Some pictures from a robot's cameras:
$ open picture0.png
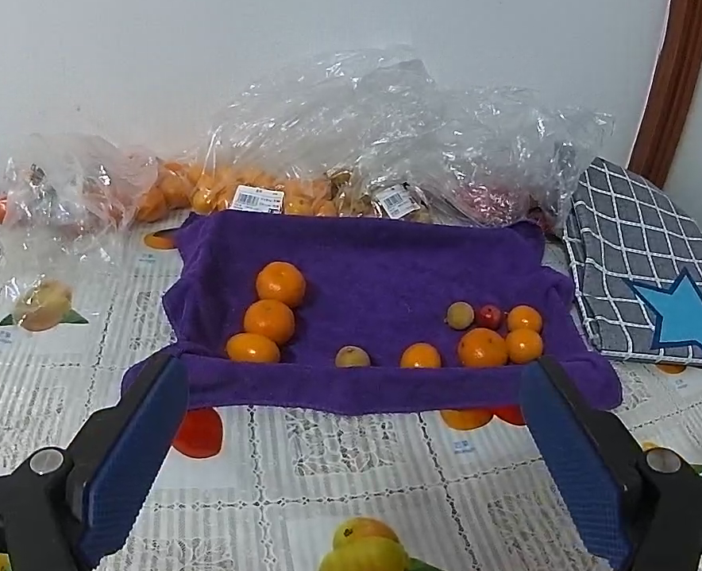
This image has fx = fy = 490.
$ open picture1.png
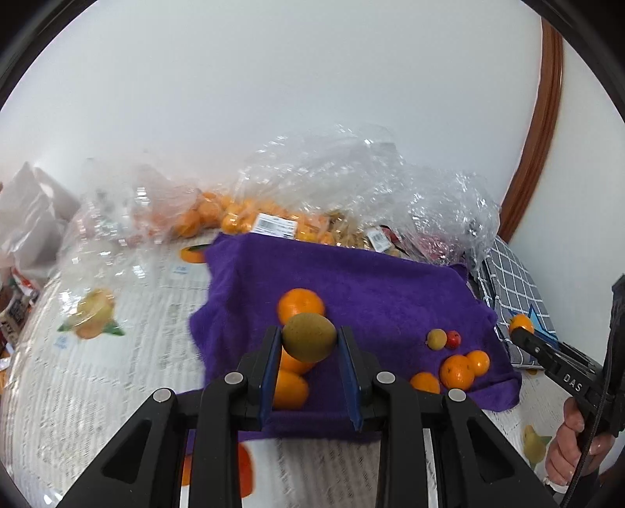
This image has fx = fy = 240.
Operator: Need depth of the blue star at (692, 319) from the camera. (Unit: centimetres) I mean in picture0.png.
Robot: 44.8 centimetres
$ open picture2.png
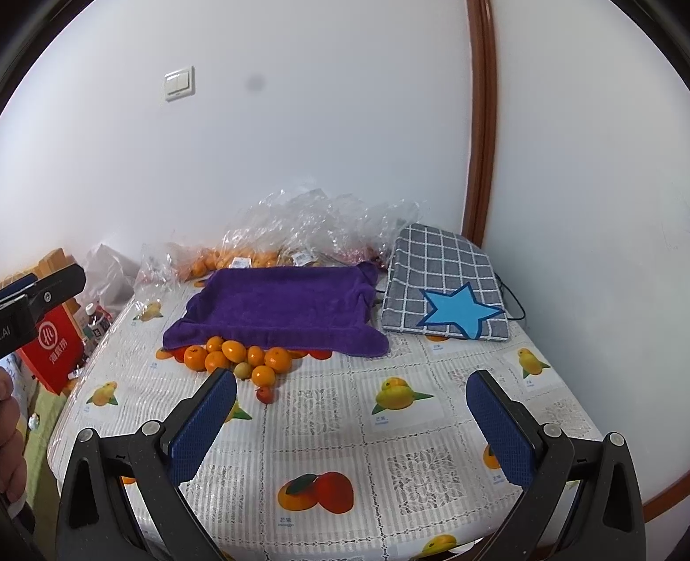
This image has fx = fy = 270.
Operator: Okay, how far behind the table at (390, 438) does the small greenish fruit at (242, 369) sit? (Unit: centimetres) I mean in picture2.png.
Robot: 8.0 centimetres
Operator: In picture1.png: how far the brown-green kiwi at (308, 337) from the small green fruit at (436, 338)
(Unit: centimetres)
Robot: 19.7 centimetres
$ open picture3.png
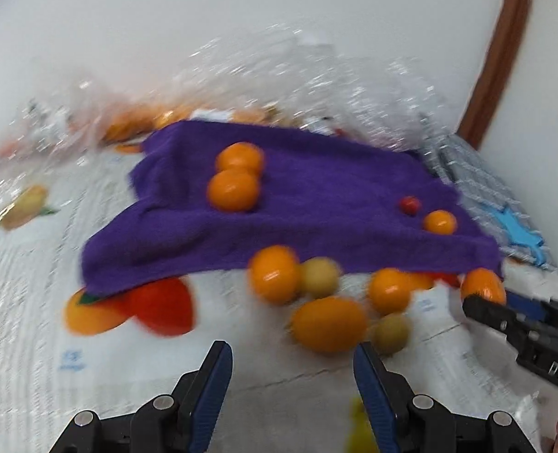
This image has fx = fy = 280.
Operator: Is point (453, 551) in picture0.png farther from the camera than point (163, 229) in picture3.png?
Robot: yep
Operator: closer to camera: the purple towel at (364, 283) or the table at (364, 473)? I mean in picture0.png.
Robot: the table
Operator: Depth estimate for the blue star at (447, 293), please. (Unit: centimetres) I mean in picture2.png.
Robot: 51.7 centimetres
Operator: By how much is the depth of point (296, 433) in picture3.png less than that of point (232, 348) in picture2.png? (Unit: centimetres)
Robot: 27.2 centimetres
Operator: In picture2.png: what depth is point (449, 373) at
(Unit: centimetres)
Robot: 37.5 centimetres
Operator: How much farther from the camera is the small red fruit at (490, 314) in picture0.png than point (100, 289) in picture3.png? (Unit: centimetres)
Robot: 29.1 centimetres
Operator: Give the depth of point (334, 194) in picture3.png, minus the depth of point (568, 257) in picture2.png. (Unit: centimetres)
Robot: -11.1 centimetres
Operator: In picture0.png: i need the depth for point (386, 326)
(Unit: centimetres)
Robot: 43.1 centimetres
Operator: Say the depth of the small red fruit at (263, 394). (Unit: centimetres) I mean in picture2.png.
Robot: 33.4 centimetres
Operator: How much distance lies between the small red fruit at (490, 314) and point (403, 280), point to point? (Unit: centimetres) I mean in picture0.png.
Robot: 9.8 centimetres
